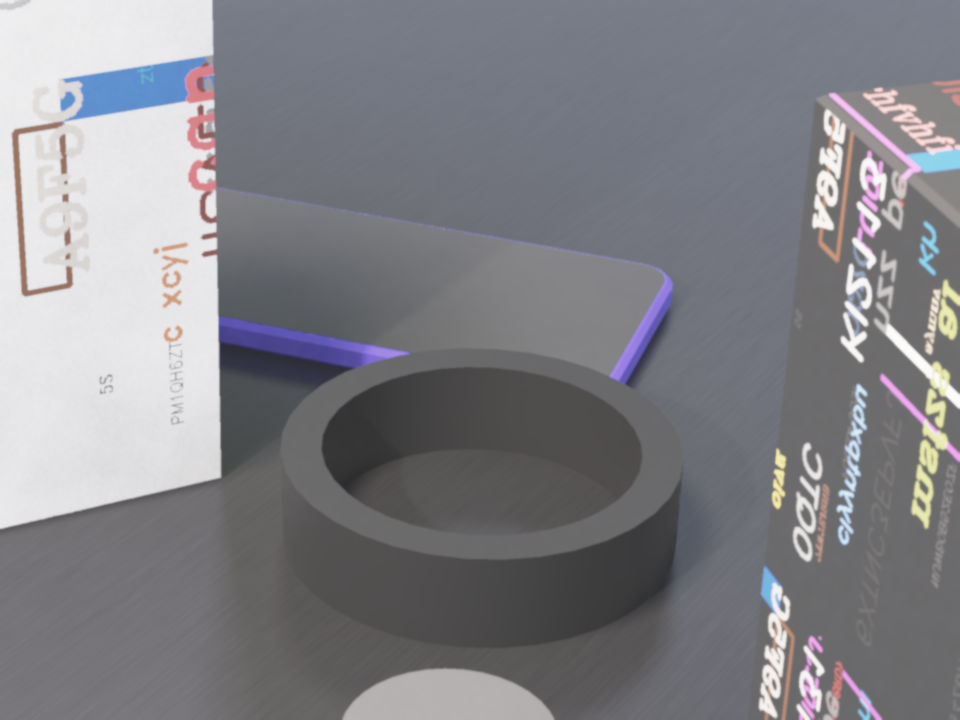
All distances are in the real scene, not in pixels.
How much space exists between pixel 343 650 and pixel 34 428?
3.67 inches

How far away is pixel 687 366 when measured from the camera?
684mm

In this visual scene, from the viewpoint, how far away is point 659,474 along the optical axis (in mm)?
590

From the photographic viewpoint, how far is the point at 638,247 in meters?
0.745

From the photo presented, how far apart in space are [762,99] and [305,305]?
0.222 meters

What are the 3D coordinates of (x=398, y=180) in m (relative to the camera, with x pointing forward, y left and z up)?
(0.780, 0.025, 0.055)

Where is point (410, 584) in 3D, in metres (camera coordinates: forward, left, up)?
(0.564, 0.015, -0.050)

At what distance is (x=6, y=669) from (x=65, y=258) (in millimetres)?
94

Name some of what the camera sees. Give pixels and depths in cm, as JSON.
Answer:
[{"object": "phone", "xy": [419, 290], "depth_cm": 70.0}]

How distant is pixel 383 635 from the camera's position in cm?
57.2

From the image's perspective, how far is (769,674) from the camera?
324mm

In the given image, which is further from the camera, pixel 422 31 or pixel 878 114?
pixel 422 31

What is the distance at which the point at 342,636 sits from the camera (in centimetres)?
57.1

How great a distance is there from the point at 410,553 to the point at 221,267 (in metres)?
0.173

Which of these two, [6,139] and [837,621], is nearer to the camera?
[837,621]

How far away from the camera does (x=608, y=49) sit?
0.877 m

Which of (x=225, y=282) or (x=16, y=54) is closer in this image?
(x=16, y=54)

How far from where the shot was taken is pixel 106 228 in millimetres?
579
